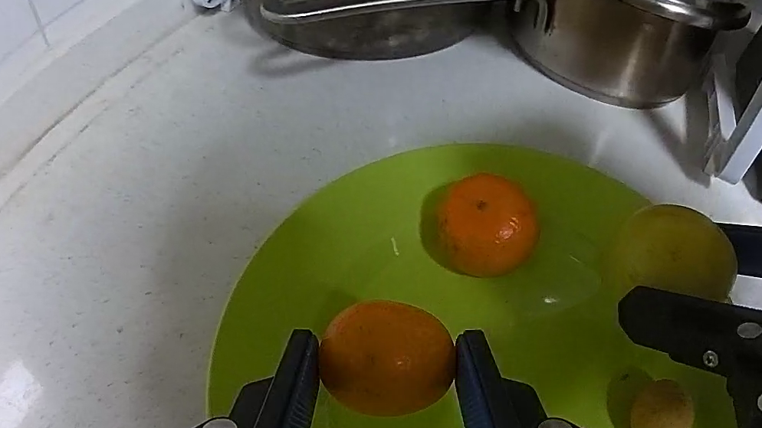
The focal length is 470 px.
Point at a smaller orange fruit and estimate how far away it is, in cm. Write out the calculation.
Location: (487, 216)
Edges: (476, 174), (497, 275)
Span in the image = sqrt((497 - 476)^2 + (275 - 174)^2) = 103 px
Actual span ≈ 4.1 cm
Distance = focal length * actual span / span in the image = 470 * 4.1 / 103 = 18.7 cm
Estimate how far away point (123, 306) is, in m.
0.189
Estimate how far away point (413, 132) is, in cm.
25.9
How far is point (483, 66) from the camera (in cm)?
30.2
